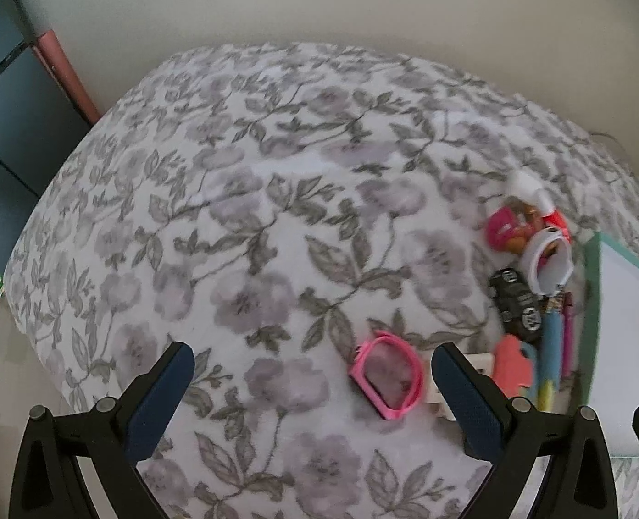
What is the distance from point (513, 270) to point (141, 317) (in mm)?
356

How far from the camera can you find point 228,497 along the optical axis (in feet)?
0.535

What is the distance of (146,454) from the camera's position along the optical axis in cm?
5.8

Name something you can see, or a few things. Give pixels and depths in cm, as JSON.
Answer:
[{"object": "cream holder", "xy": [482, 362], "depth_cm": 16.9}, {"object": "floral bedspread", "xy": [267, 234], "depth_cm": 26.0}]

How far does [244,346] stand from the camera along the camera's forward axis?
0.219 m

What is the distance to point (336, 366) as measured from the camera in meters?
0.207

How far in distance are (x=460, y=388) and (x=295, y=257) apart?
186mm

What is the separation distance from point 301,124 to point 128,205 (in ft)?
0.809

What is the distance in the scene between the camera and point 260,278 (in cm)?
24.3

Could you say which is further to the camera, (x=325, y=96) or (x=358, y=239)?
(x=325, y=96)

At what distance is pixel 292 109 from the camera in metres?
0.339

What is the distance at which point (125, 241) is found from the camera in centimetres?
27.8

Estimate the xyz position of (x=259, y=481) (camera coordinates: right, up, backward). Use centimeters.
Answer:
(-4.7, -17.7, -17.0)

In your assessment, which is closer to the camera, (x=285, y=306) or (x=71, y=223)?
(x=285, y=306)

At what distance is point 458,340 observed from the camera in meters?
0.205

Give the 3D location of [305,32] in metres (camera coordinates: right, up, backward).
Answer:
(-0.024, 0.460, -0.433)

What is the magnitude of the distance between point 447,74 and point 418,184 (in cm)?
26.6

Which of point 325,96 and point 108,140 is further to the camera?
point 108,140
